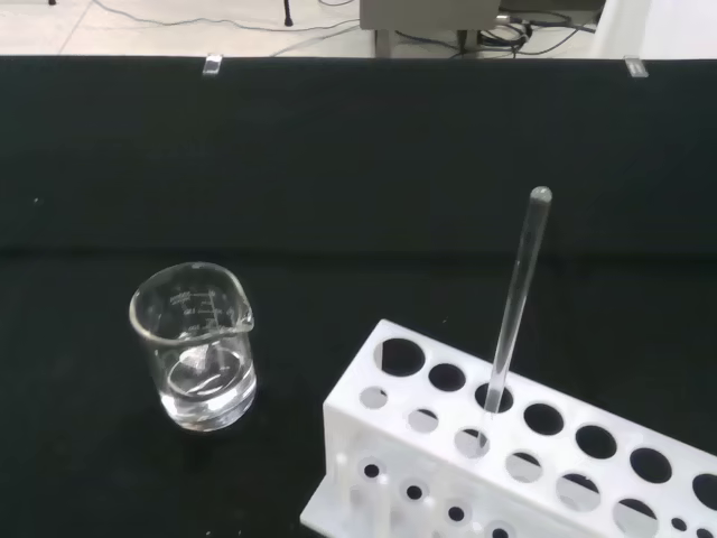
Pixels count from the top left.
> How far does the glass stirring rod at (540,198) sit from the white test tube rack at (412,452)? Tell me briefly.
Looks like 0.170 metres.
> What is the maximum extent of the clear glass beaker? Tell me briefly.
My estimate is 0.114 metres.
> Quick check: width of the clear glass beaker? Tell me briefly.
Looks like 0.067 metres.
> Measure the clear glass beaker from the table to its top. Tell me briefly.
Its top is 0.097 metres up.
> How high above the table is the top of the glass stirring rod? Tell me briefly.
Its top is 0.246 metres up.
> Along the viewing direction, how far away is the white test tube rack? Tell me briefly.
About 0.366 metres from the camera.
